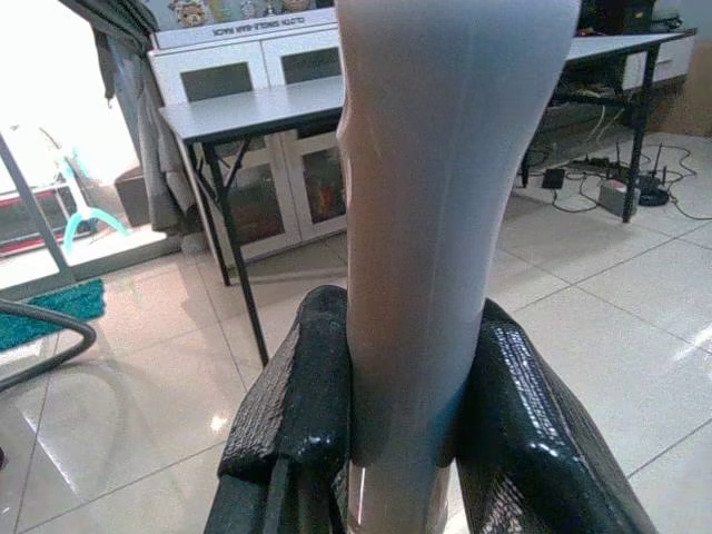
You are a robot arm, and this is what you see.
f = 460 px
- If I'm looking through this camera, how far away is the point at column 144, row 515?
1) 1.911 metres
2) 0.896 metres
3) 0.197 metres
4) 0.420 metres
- 2
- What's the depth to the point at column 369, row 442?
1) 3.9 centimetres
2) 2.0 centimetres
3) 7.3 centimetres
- 3
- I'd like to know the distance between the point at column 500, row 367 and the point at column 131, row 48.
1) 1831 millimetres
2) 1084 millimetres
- 1
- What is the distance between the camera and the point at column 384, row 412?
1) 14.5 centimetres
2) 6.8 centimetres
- 2
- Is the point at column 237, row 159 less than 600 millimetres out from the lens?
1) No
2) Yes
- 1
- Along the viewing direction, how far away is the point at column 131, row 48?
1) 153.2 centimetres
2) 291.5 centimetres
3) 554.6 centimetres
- 1
